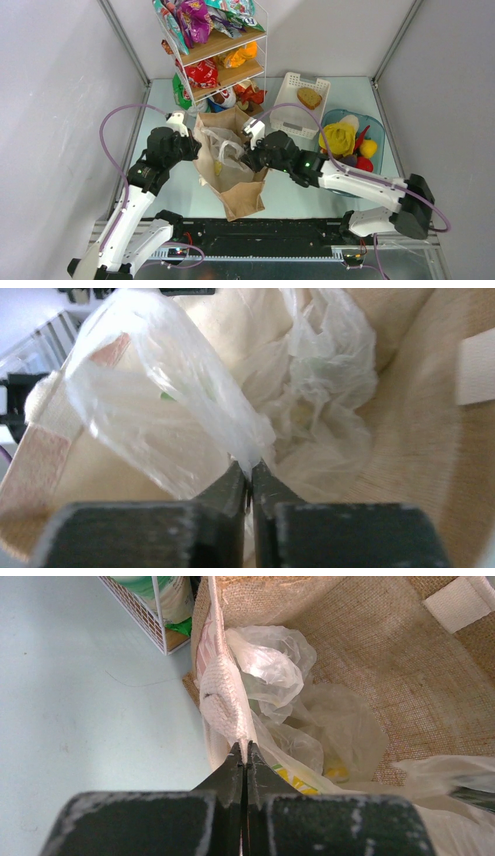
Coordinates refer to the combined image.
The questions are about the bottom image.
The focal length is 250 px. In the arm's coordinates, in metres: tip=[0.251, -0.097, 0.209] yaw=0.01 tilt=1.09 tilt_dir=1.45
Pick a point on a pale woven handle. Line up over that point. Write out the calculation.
Pale woven handle: at (224, 701)
Spot straight below the gripper: (212, 759)
Gap right in the picture ≈ -0.017 m (as if seen from straight overhead; perspective puts the point's pixel right of the landing spot)
Gap up in the picture ≈ 0.022 m
Picture right, in the arm's axes = (cos(yaw), sin(yaw)) = (cos(0.01), sin(0.01)) = (1.000, 0.010)
Picture up, in the arm's axes = (-sin(yaw), cos(yaw)) = (-0.010, 1.000)
Move = gap right × picture right + gap up × picture up = -0.017 × (1.000, 0.010) + 0.022 × (-0.010, 1.000) = (-0.017, 0.022) m
Target = tip + move = (0.251, -0.097) + (-0.017, 0.022) = (0.234, -0.075) m
Distance to move = √((-0.017)² + 0.022²) = 0.028 m
Lined up before moving (within 0.02 m)? 0.028 ≥ 0.02, so no
